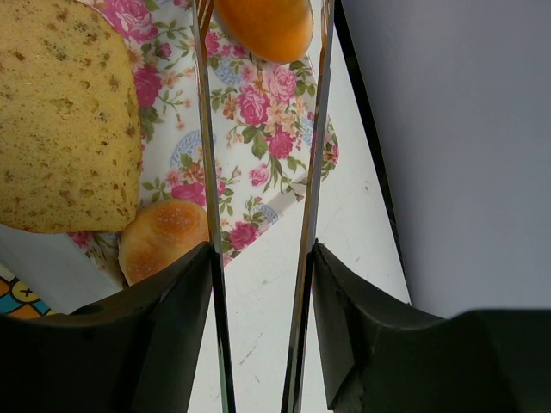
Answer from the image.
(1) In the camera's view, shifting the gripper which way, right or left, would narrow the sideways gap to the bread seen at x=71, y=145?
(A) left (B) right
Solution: A
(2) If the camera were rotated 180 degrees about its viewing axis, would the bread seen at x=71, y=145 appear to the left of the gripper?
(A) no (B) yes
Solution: A
